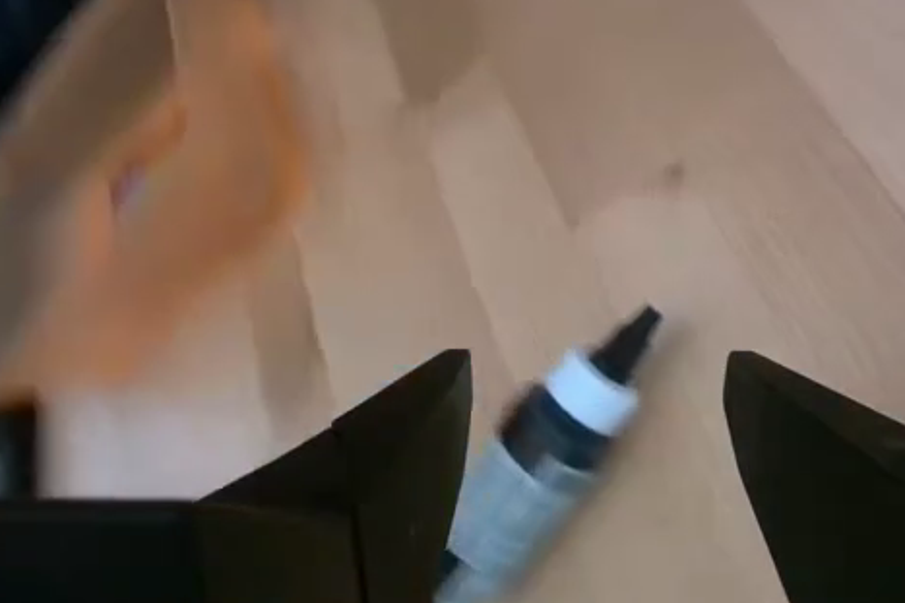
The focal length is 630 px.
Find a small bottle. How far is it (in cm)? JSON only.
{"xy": [530, 477], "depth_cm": 19.3}
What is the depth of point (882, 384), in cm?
17.3
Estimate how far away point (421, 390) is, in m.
0.087
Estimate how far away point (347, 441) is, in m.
0.071
